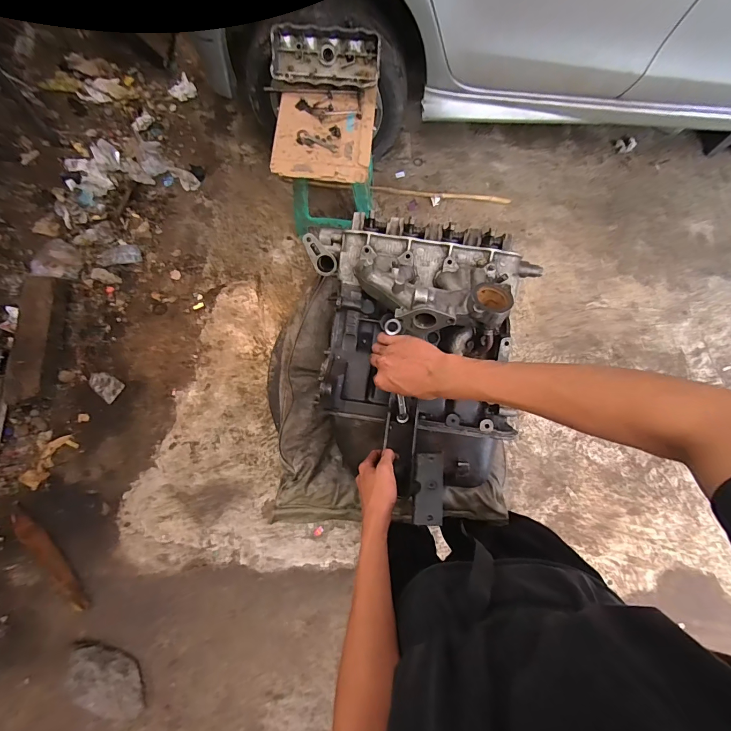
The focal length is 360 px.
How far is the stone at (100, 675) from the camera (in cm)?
110.4
